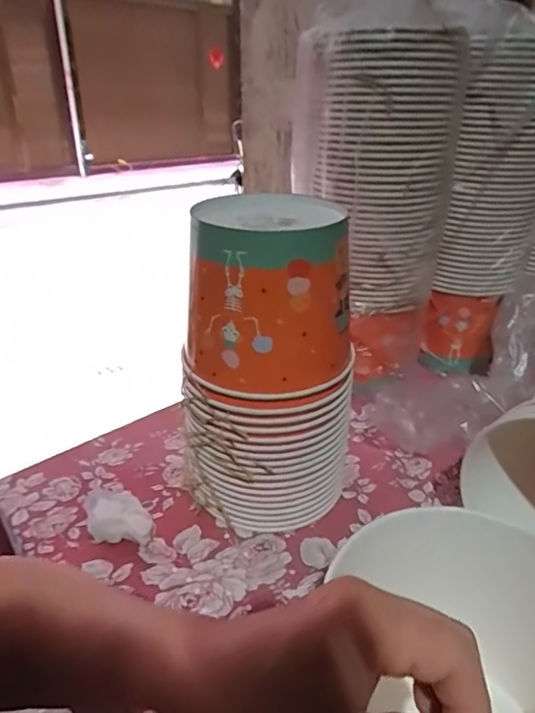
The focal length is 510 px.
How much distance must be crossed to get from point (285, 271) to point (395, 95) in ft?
0.922

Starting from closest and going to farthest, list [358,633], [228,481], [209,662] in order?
1. [358,633]
2. [209,662]
3. [228,481]

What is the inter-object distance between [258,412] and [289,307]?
95 mm

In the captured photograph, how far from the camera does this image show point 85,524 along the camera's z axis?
1.647 ft

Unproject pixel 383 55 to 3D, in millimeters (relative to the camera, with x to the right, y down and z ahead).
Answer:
(117, -305, 513)

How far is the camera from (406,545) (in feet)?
1.166

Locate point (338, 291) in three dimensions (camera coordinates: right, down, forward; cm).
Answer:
(5.8, -5.3, 41.4)

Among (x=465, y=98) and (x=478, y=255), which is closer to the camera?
(x=465, y=98)

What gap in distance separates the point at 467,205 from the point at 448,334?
18.2cm

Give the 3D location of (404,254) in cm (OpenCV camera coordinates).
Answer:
(16.5, -12.3, 61.1)

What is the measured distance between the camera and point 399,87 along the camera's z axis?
0.526 m

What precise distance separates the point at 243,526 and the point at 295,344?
0.198 meters

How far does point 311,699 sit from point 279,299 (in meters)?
0.263

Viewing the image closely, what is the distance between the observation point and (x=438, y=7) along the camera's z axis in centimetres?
55.6

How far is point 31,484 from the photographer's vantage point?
21.84 inches

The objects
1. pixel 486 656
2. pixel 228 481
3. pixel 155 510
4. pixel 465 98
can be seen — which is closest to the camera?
pixel 486 656

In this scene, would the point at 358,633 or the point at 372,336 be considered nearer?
the point at 358,633

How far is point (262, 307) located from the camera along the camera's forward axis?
1.278ft

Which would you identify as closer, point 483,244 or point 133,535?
point 133,535

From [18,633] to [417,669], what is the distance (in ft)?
0.713

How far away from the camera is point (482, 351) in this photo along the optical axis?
73.3 cm

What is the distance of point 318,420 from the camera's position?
449mm

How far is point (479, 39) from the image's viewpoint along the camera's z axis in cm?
54.5
